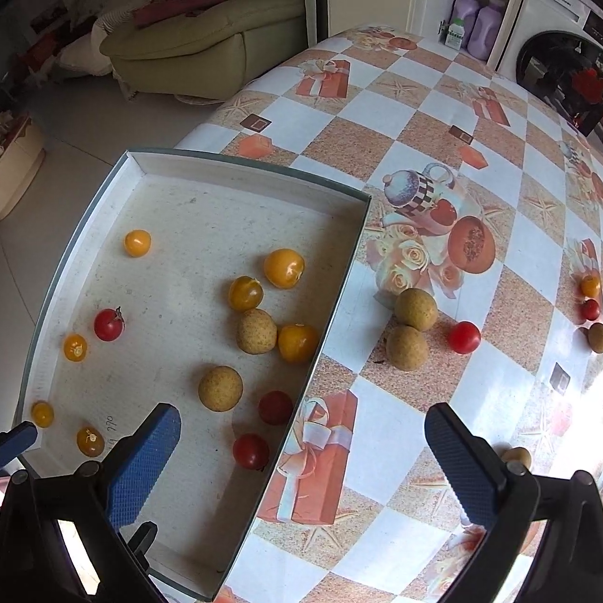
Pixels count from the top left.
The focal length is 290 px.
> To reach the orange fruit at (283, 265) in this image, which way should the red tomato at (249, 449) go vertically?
Up.
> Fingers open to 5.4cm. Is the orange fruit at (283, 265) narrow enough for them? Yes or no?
Yes.
